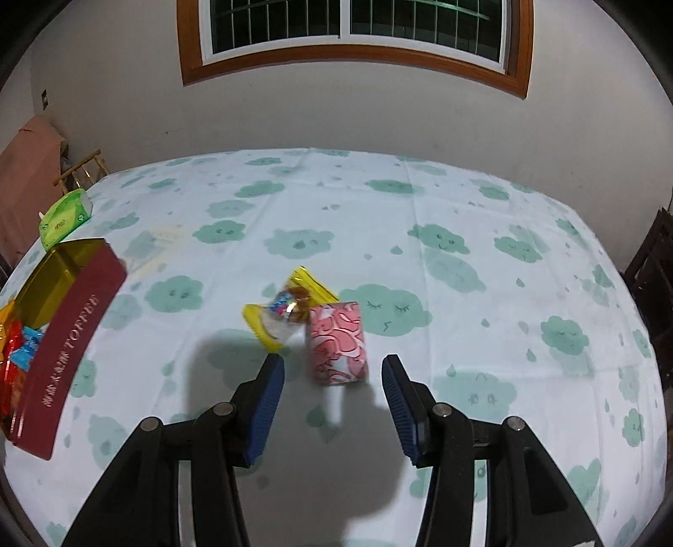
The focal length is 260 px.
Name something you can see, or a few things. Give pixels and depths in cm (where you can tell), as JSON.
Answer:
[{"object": "pink patterned packet", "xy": [336, 343], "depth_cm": 14.7}, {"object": "dark chair", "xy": [652, 269]}, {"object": "yellow-edged clear snack bag", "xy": [289, 312]}]

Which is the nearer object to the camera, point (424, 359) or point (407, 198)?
point (424, 359)

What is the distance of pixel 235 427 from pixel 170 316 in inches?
6.37

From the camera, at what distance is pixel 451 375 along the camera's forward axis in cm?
15.5

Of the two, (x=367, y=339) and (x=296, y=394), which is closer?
(x=296, y=394)

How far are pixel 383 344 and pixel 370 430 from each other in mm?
60

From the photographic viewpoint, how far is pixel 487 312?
18.9 centimetres

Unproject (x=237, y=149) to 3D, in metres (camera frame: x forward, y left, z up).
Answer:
(1.060, 0.456, 0.686)

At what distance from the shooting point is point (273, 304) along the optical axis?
169mm

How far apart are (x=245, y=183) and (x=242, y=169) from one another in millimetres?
65

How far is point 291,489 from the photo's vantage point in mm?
111

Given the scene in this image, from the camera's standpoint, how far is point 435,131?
86.0 cm

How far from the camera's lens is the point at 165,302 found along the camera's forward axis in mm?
197

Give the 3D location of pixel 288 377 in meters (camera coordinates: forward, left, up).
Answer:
(0.158, 0.027, -0.055)

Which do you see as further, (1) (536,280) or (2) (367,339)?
(1) (536,280)

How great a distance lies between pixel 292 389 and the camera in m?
0.153

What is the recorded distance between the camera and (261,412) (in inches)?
3.03

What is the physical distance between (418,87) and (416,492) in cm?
114.9
